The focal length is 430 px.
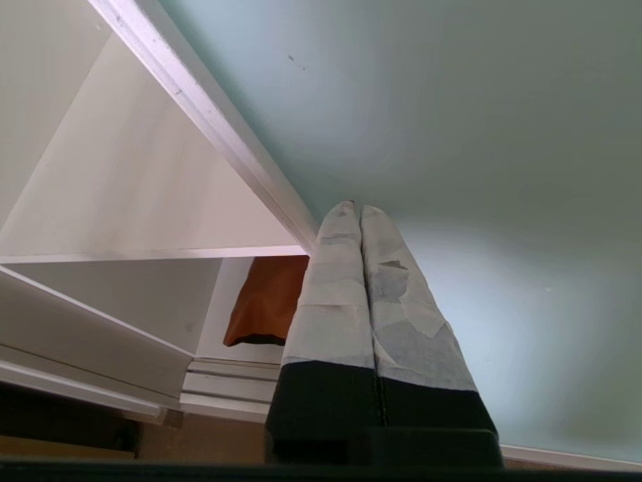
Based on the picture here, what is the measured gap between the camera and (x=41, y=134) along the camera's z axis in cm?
63.9

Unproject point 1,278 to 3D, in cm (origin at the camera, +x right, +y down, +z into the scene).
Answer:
(-45.3, 5.4, 59.7)

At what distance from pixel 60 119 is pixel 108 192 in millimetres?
258

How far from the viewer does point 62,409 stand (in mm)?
864

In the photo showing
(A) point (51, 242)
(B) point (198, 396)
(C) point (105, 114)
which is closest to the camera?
(A) point (51, 242)

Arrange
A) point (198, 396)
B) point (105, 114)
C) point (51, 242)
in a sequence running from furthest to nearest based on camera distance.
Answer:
point (198, 396) → point (105, 114) → point (51, 242)

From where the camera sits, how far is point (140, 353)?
818mm

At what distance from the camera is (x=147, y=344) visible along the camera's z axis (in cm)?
83.5

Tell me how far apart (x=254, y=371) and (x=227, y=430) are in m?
0.157

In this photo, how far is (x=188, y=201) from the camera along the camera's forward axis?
1.437 ft

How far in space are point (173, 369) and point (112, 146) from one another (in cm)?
51.7

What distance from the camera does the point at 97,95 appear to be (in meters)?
0.651

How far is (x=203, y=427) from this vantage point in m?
0.932

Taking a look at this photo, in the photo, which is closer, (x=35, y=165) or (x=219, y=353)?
(x=35, y=165)

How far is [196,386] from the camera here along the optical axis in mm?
906

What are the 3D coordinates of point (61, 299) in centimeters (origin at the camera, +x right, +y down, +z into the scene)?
(-41.5, 9.4, 67.9)

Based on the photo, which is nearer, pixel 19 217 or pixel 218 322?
pixel 19 217

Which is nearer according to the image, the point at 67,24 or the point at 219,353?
the point at 67,24

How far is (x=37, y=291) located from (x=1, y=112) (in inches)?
10.34

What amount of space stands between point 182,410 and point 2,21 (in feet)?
2.517

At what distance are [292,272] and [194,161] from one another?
0.349 m

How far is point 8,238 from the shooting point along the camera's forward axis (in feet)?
1.831

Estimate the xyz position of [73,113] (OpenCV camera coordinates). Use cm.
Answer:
(-38.2, -19.7, 65.7)
